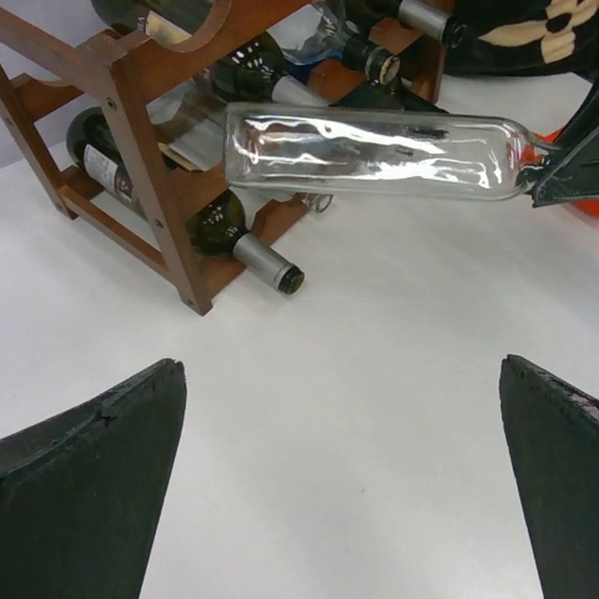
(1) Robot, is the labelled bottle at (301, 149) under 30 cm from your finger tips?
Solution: yes
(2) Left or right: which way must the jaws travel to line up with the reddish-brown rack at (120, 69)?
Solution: left
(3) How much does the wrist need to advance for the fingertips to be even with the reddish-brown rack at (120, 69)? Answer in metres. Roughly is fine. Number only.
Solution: 0.22
